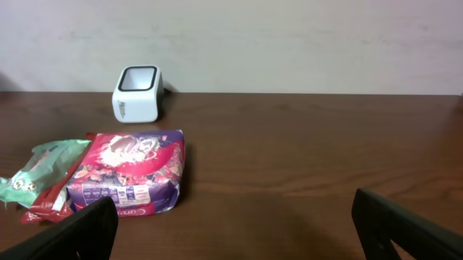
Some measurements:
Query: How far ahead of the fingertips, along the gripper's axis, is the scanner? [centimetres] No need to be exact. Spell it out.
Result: thirty-seven centimetres
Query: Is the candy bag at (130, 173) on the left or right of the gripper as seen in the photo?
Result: left
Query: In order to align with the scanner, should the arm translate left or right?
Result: left
